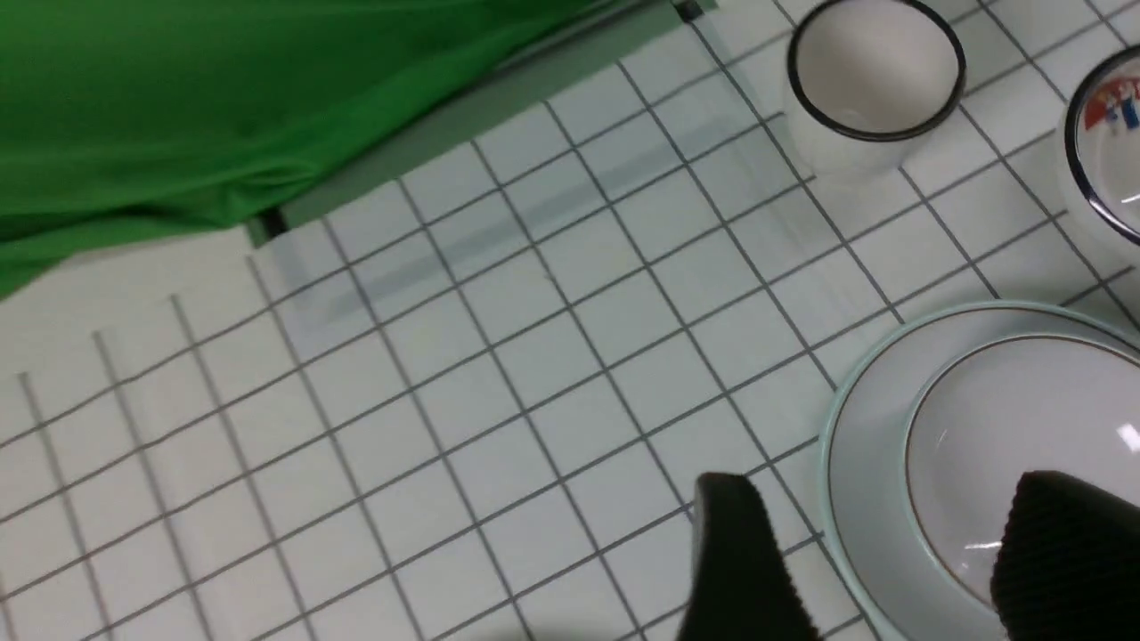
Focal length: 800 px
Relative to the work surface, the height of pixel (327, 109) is 2 centimetres.
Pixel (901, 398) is 2 centimetres above the work surface.
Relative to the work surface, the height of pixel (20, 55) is 11 centimetres.
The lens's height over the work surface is 39 centimetres.
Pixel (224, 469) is 0 centimetres above the work surface.
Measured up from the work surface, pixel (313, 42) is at 5 centimetres.
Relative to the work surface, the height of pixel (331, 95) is 2 centimetres.
